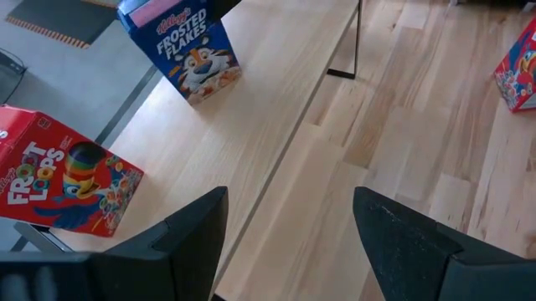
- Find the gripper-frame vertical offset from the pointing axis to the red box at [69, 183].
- Down: 1.6in
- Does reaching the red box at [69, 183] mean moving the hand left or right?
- Left
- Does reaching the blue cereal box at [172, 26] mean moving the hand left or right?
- Left
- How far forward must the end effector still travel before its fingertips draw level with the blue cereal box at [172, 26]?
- Roughly 6.3in
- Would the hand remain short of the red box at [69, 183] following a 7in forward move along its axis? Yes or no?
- No
